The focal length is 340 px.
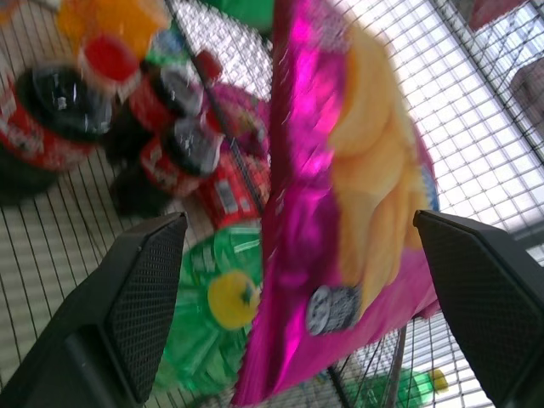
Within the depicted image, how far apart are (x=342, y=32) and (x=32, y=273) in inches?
10.56

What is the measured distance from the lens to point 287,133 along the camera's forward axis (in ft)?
0.324

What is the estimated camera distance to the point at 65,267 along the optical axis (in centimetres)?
27.2

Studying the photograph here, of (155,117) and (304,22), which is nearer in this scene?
(304,22)

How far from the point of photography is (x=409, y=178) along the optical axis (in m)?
0.137

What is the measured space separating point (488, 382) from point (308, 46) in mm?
96

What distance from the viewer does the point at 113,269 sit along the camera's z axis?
0.220ft

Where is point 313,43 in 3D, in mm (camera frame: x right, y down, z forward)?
(14, -48, 100)

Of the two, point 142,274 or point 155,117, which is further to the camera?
point 155,117

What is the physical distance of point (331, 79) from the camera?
0.104 meters

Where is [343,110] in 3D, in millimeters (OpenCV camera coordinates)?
(25, -30, 109)

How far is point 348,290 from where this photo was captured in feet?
0.347

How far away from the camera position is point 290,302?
91mm

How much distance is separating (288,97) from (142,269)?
64 mm

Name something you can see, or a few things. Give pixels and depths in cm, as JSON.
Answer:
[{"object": "bag", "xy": [340, 213], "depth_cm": 10.4}]

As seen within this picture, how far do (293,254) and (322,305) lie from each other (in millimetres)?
20

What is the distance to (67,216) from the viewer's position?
0.296m

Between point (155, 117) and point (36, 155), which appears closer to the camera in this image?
point (36, 155)
